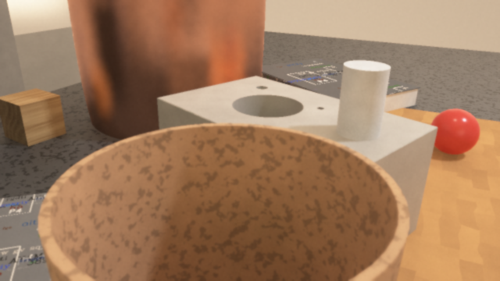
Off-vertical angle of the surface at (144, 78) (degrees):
2°
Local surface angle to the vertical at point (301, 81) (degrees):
89°
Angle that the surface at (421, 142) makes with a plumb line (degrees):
0°
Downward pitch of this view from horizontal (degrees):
23°
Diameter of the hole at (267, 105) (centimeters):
5 cm
